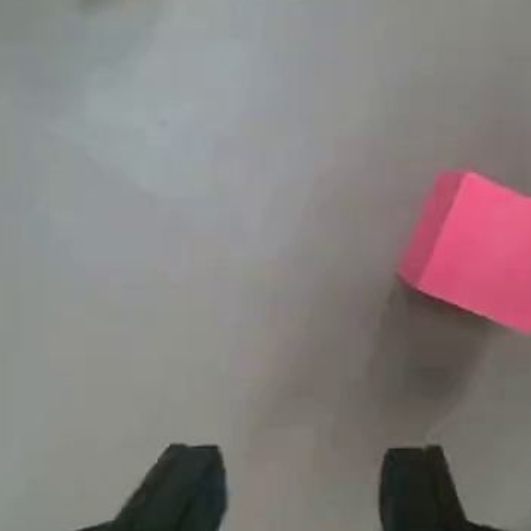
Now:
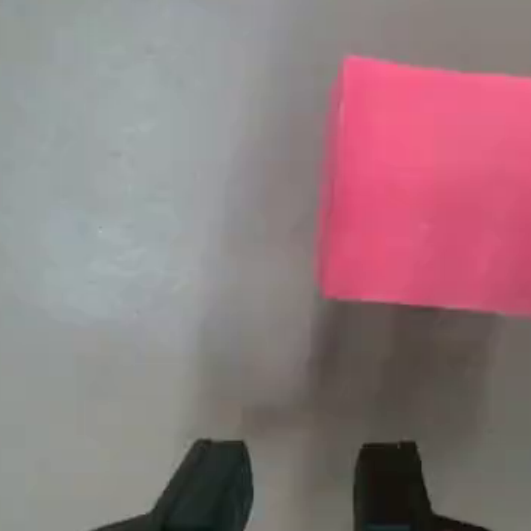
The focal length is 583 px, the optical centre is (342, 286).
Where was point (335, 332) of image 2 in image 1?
[398, 314]
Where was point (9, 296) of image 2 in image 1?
[213, 235]
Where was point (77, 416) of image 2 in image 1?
[228, 319]
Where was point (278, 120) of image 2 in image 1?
[404, 178]
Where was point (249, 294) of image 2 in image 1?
[355, 276]
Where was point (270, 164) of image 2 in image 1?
[392, 202]
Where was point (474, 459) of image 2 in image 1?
[457, 418]
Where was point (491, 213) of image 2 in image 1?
[517, 272]
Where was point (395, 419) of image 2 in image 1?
[417, 378]
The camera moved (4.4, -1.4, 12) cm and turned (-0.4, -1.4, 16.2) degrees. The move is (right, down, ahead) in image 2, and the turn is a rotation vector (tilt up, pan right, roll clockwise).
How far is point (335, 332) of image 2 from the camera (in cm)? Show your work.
Match in image 1: (398, 314)
Lens distortion: small
Without the rotation = (398, 314) rotated by (0.4, 1.4, -16.2) degrees = (417, 291)
Disparity in x = 417 − 335 = 82 px
Pixels from centre = 417 − 342 = 75 px
Depth = (focal length × move right − pixels from centre × move ahead) ÷ disparity = (583 × 4.4 − 75 × 12) ÷ 82 = (2565.2 − 900) ÷ 82 = 1665.2 ÷ 82 = 20.3 cm
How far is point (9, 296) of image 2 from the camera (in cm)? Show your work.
Match in image 1: (213, 235)
Lens distortion: small
Without the rotation = (213, 235) rotated by (0.4, 1.4, -16.2) degrees = (218, 267)
Disparity in x = 218 − 9 = 209 px
Pixels from centre = 218 − 342 = -124 px
Depth = (focal length × move right − pixels from centre × move ahead) ÷ disparity = (583 × 4.4 − (-124) × 12) ÷ 209 = (2565.2 − (-1488)) ÷ 209 = 4053.2 ÷ 209 = 19.4 cm
